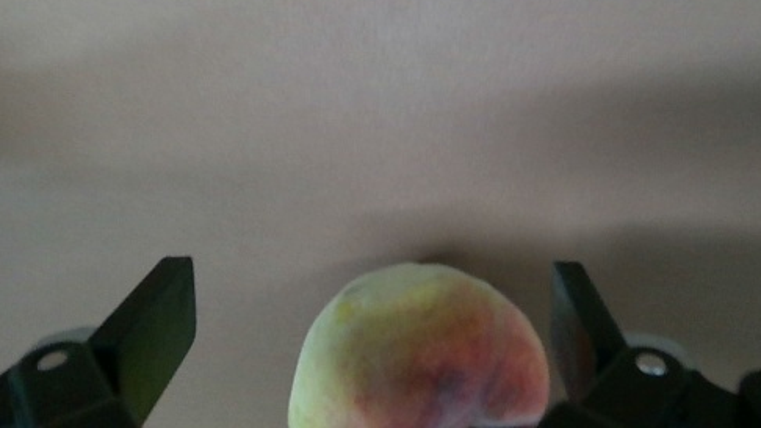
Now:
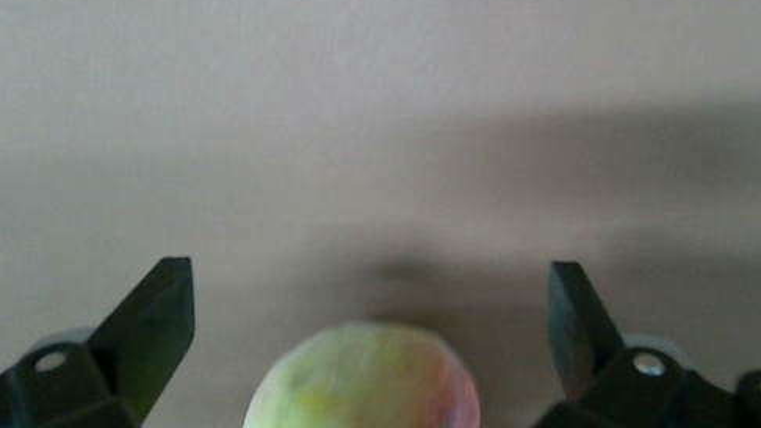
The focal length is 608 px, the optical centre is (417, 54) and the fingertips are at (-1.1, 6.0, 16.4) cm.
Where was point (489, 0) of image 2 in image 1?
out of view
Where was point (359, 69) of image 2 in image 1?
[404, 41]
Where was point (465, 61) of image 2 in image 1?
[507, 24]
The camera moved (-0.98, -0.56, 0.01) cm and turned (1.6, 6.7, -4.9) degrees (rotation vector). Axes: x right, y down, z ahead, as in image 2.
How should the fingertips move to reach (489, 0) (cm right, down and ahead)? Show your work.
Same point in image 1: out of view, so can't triangulate
Depth ≈ 21.2 cm
Right of the camera = (x - centre x) × depth / focal length = (489 - 417) × 21.2 / 608 = 2.5 cm
Down from the camera = (y - centre y) × depth / focal length = (0 - 54) × 21.2 / 608 = -1.9 cm
From the fingertips = (right, down, depth) - fingertips = (2.5, -1.9, 21.2) - (-1.1, 6.0, 16.4) = (3.6, -7.9, 4.8) cm
Would closing now pinch that exact spot? no
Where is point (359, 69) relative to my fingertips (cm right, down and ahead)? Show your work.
Same point in image 1: (404, 41)
Lens distortion: small
Without the rotation = (404, 41) rotated by (-1.6, -6.7, 4.9) degrees = (333, 54)
Parallax in x = 333 - 359 = -26 px
Pixels from centre = 333 - 417 = -84 px
Depth = (focal length × move right - pixels from centre × move ahead) / parallax = (608 × (-0.98) - (-84) × 0.01) / (-26) = (-595.84 - (-0.84)) / (-26) = -595 / (-26) = 22.9 cm
Right of the camera = (x - centre x) × depth / focal length = (359 - 417) × 22.9 / 608 = -2.2 cm
Down from the camera = (y - centre y) × depth / focal length = (69 - 54) × 22.9 / 608 = 0.6 cm
From the fingertips = (right, down, depth) - fingertips = (-2.2, 0.6, 22.9) - (-1.1, 6.0, 16.4) = (-1.1, -5.4, 6.5) cm
Would closing now pinch that exact spot? no
